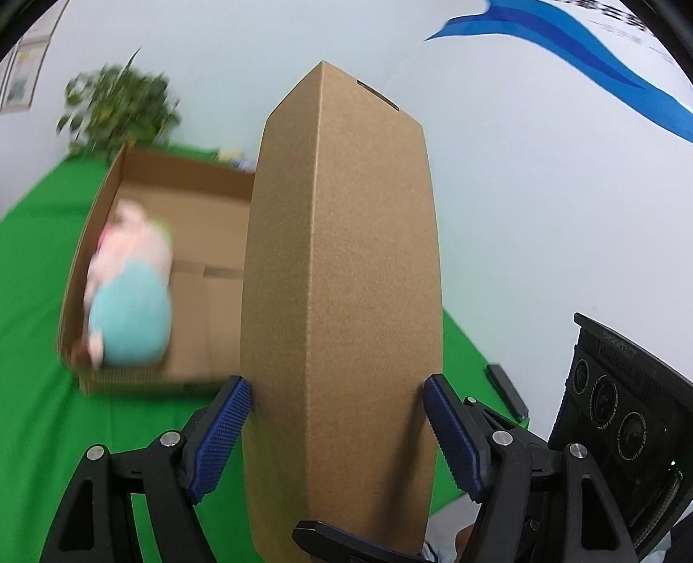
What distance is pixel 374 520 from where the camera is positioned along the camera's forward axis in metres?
0.084

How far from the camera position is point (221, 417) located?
82 mm

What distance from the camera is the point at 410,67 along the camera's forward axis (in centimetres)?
123.2

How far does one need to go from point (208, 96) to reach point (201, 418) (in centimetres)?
154.9

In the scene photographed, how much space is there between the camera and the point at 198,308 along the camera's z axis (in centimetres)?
38.3

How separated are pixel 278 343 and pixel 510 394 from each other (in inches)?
29.26

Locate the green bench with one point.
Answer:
(19,353)

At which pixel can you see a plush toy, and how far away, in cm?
(127, 296), 22.6 cm

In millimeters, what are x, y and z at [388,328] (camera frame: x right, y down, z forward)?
(16, 18, 108)

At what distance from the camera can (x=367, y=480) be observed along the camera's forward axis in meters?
0.088

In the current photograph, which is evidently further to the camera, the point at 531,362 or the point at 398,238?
the point at 531,362

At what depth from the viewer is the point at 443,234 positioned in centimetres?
102.6

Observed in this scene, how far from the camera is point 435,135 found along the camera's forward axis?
1089mm

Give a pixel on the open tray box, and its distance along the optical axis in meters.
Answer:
(188, 221), 0.476 meters

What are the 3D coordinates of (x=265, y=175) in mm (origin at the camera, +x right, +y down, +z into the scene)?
(-42, -56, 137)

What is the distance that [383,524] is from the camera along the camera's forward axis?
0.283ft

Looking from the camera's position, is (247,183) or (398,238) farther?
(247,183)

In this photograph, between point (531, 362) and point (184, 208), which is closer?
point (184, 208)

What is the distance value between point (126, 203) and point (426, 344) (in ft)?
1.895

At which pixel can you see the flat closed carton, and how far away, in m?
(338, 306), 0.096 m

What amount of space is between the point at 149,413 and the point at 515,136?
3.937 ft
